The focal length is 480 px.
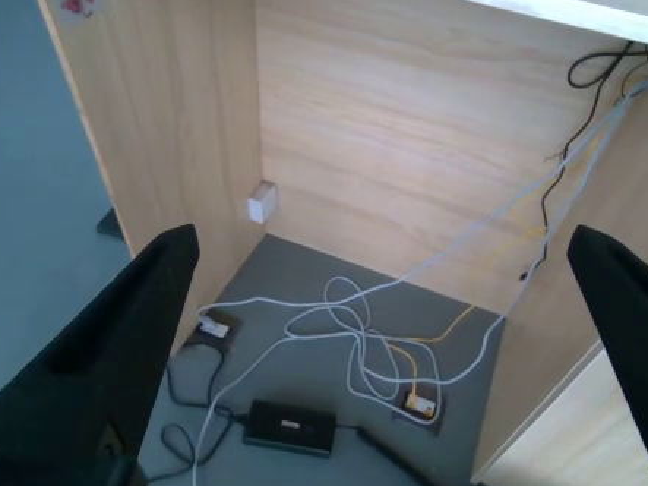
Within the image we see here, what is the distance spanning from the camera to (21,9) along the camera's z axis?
7.376 ft

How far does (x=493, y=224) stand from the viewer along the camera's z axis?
3.805ft

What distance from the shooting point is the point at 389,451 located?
1.092 meters

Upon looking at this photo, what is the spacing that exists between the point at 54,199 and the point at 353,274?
0.986 m

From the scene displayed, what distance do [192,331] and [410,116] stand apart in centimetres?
77.3

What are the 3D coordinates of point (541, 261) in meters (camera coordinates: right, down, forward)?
(0.533, 0.045, 1.140)

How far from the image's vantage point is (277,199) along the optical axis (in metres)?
1.364

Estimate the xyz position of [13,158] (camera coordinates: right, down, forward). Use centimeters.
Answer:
(-104.7, -28.3, 168.4)

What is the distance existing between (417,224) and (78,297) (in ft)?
3.099

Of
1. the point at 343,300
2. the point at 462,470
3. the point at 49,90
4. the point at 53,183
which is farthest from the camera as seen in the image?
the point at 49,90

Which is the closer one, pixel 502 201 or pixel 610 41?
pixel 610 41

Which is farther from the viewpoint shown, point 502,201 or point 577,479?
point 502,201

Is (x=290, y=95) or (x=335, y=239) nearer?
(x=290, y=95)

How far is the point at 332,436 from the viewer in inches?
42.55

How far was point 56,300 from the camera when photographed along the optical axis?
1.338 metres

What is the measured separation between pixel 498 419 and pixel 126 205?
863 millimetres

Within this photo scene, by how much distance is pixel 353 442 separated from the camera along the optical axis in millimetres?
1108

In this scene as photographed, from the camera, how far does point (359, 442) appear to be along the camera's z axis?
1.108 meters

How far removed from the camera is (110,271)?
55.02 inches

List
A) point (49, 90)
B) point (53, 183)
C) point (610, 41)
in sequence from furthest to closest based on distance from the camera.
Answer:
point (49, 90), point (53, 183), point (610, 41)

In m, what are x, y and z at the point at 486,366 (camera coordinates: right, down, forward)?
(0.430, 0.328, 1.234)

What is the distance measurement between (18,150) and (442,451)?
1.675 m

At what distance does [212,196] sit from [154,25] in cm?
42.5
